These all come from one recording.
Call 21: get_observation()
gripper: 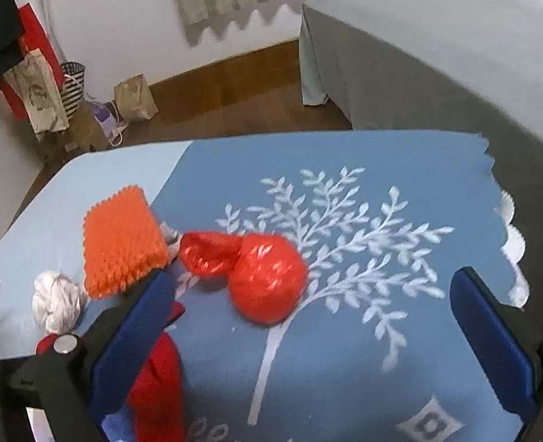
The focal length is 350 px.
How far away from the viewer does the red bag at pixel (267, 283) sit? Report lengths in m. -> 0.20
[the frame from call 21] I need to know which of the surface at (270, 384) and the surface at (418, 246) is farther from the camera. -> surface at (418, 246)
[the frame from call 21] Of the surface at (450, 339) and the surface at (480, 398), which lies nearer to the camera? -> surface at (480, 398)
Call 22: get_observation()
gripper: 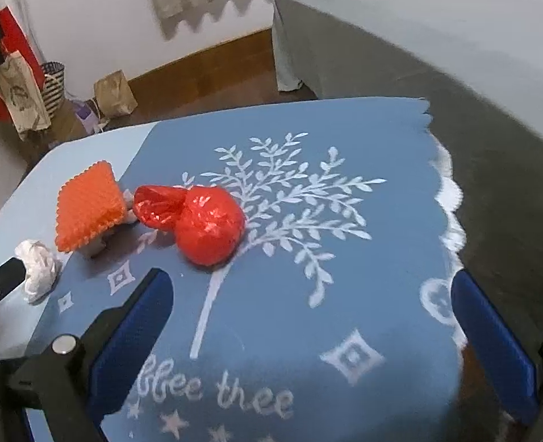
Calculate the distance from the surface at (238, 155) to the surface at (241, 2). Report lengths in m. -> 1.87
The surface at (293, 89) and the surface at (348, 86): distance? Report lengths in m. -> 0.63
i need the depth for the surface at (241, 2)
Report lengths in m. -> 1.75
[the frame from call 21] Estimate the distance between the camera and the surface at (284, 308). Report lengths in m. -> 0.20
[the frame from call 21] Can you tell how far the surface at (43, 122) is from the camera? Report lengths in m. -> 1.14
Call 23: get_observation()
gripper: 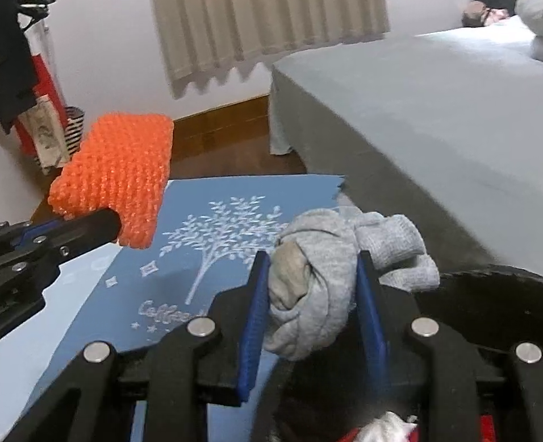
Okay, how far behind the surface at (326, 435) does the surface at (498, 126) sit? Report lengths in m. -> 0.33
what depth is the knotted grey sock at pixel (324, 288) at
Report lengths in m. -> 0.10
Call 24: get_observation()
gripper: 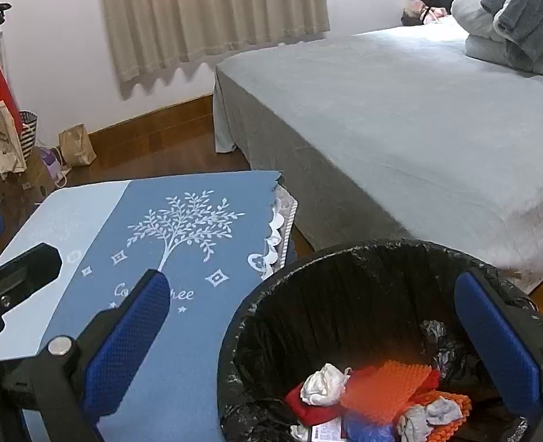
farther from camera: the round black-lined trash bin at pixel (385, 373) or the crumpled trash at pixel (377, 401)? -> round black-lined trash bin
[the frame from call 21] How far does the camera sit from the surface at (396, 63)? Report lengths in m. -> 0.74
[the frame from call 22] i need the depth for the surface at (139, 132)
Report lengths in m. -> 0.44
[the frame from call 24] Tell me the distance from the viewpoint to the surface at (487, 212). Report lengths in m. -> 0.52
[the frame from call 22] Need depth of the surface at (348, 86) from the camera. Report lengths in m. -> 0.96
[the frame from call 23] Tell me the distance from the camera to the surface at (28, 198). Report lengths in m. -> 1.56
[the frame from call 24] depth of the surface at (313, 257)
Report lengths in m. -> 0.44
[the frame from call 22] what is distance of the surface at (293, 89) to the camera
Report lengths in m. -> 1.53
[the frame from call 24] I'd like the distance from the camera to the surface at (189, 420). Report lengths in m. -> 0.31
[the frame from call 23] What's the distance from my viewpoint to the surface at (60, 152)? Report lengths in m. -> 1.45
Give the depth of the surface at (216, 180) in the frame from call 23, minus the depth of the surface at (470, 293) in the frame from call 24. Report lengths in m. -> 0.53
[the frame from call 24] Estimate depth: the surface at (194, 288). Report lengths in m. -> 0.46
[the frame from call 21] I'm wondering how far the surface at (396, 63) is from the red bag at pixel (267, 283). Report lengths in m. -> 0.74
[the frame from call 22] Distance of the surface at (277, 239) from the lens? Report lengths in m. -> 0.25
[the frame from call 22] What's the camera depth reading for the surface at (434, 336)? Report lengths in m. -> 0.17
